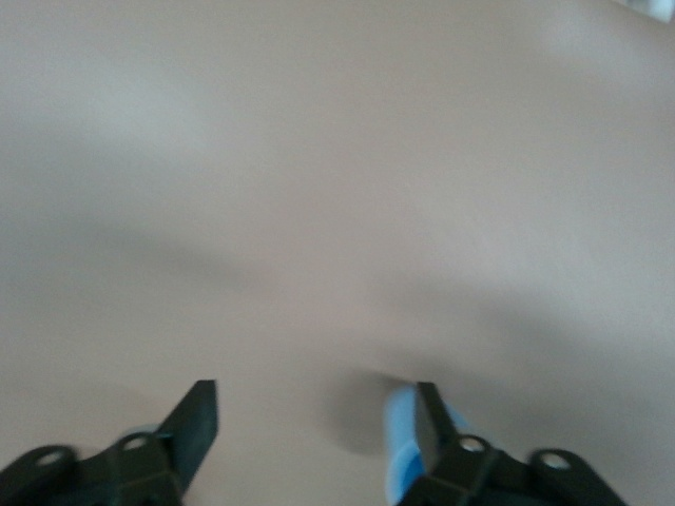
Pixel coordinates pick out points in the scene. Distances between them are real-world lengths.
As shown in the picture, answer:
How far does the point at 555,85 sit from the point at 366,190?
184 millimetres

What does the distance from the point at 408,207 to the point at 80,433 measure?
14.48 inches

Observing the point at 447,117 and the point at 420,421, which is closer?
the point at 420,421

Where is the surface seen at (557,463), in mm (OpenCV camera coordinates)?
(53, 50, 99)

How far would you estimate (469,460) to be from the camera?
103 mm

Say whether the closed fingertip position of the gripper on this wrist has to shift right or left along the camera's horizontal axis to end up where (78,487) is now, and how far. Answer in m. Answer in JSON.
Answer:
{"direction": "left", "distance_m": 0.054}

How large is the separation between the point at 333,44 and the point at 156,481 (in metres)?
0.34

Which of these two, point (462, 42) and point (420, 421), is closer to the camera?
point (420, 421)

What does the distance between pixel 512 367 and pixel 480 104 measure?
23.9 cm

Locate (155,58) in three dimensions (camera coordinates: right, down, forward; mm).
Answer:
(-153, -165, 335)

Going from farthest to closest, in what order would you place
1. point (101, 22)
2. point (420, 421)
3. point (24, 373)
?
1. point (24, 373)
2. point (101, 22)
3. point (420, 421)

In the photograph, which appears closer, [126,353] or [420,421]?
[420,421]

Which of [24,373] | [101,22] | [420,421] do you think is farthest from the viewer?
[24,373]

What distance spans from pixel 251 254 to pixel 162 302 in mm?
91

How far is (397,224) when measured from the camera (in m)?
0.36

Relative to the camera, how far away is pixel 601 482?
94 millimetres

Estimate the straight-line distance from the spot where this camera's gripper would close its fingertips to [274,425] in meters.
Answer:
0.24

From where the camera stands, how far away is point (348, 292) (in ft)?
1.21

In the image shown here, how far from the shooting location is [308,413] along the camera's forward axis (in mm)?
382

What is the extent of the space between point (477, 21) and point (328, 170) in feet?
0.58

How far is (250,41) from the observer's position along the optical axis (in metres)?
0.34

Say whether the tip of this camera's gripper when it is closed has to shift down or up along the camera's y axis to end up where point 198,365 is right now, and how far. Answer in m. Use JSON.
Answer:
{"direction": "down", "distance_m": 0.036}

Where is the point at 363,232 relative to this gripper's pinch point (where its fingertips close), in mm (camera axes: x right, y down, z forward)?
(30, -84, 197)

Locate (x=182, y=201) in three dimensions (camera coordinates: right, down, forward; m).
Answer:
(-0.136, -0.048, 0.352)

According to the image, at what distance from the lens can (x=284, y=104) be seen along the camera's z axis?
0.34 metres

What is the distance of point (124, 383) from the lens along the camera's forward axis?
1.222 ft

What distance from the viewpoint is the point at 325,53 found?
33.9 centimetres
